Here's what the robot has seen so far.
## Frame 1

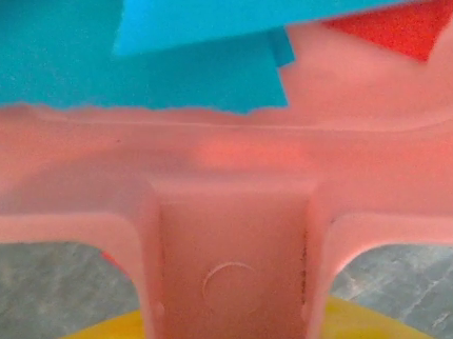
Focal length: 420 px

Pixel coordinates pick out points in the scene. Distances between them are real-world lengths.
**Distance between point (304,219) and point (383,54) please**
~4 centimeters

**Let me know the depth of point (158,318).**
~6 centimeters

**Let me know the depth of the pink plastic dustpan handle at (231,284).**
~6 centimeters

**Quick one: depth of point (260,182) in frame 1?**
~6 centimeters

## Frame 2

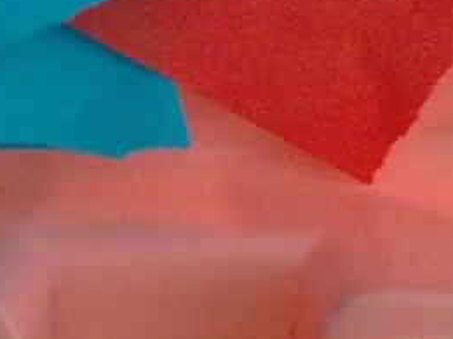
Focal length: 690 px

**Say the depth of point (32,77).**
~7 centimeters

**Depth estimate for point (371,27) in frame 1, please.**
~7 centimeters

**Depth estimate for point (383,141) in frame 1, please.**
~7 centimeters

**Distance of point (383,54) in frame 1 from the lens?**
~8 centimeters

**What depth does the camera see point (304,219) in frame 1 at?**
~6 centimeters

